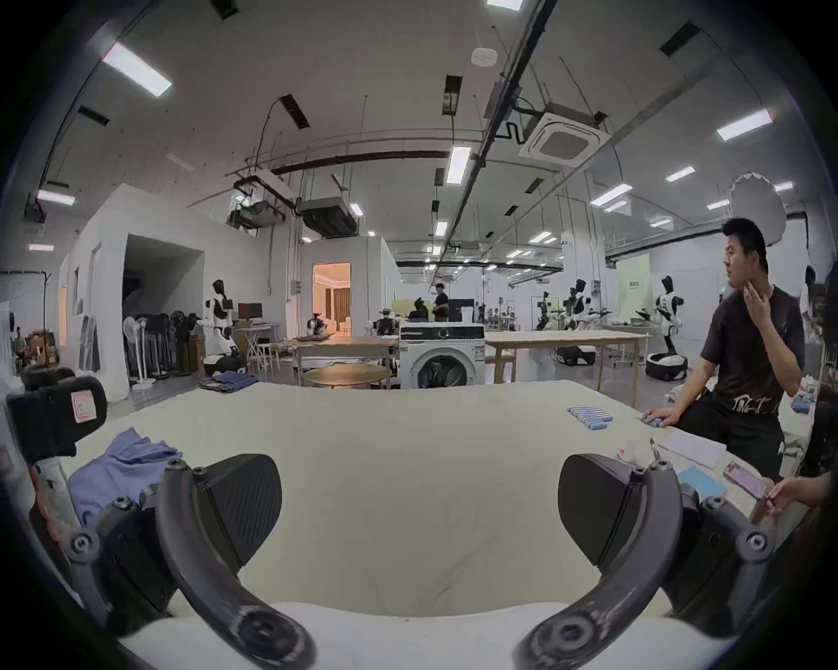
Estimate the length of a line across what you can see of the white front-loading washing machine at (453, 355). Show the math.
True span: about 58.4 cm
Edges: (399, 355), (484, 355)
Apparent span = 484 - 399 = 85 px
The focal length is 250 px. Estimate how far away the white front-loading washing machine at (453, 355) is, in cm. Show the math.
Depth = focal length * true span / apparent span = 250 * 58.4 / 85 = 171.8 cm
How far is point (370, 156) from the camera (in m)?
3.526
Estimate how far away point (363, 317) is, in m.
6.524
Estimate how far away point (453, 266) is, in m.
7.956
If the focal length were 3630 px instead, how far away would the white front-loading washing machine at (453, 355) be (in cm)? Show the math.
Depth = focal length * true span / apparent span = 3630 * 58.4 / 85 = 2494.0 cm
